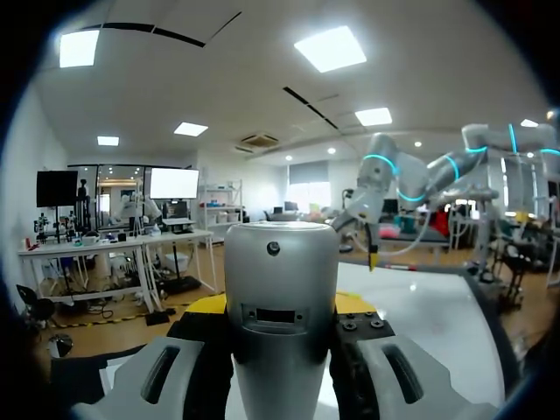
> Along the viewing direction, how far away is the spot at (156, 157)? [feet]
14.5 ft
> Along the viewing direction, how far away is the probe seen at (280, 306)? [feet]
0.2 ft
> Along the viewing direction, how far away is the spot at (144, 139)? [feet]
10.2 ft
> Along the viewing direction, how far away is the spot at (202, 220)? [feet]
14.7 ft
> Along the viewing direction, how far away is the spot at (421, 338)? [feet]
0.8 ft
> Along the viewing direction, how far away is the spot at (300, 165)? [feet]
18.8 ft
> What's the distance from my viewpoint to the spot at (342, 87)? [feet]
6.6 ft
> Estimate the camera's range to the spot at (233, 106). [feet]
8.3 ft
